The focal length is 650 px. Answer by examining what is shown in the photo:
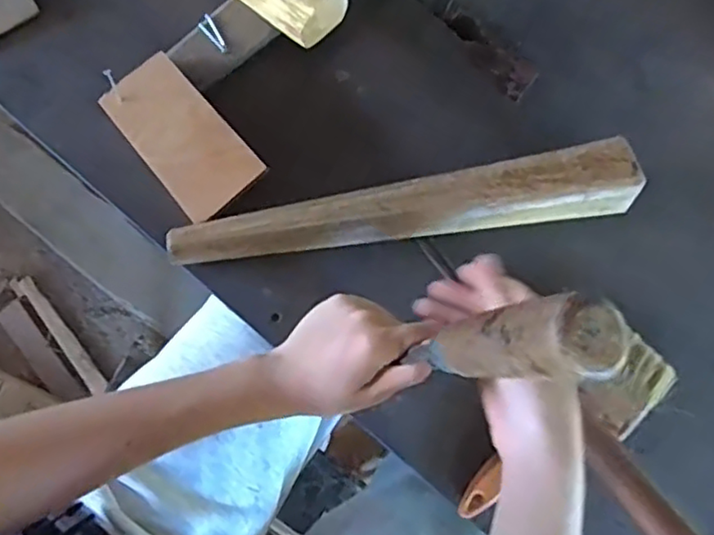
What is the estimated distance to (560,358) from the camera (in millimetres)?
250

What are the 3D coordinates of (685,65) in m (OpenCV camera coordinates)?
(0.287, -0.180, 0.601)

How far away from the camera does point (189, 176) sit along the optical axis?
0.492m

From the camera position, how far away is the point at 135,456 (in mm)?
393

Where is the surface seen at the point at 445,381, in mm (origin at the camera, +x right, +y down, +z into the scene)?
(64, 85, 514)

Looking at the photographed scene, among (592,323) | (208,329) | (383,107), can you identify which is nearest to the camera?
(592,323)

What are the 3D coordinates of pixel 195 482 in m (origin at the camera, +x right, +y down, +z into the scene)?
(-0.118, 0.154, 0.470)

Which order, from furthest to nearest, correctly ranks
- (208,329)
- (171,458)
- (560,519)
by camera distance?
(208,329) > (171,458) > (560,519)

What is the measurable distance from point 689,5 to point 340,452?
88.4 centimetres

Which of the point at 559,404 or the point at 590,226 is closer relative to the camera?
the point at 559,404

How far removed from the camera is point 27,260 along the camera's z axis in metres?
1.171

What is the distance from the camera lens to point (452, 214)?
499 mm

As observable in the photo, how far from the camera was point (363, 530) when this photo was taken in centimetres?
55.0

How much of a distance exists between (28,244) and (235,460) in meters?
0.894

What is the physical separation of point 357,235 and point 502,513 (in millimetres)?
213

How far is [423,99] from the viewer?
57.1cm

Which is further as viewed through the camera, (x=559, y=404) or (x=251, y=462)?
(x=251, y=462)

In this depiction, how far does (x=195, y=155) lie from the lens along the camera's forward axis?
0.491 m

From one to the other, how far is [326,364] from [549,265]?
0.213 m

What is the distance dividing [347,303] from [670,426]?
269mm

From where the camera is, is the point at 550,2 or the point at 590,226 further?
the point at 550,2

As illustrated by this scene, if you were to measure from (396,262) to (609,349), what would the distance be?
10.80 inches

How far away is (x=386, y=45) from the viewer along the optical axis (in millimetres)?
566
